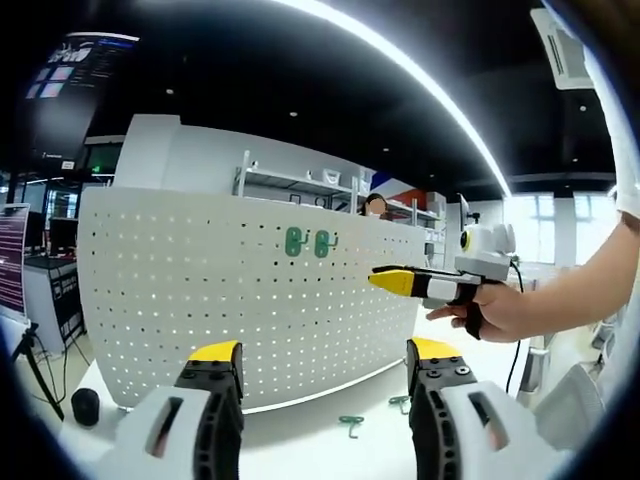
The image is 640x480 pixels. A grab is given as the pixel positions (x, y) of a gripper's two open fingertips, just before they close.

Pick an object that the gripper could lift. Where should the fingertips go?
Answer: [[341, 413], [358, 430]]

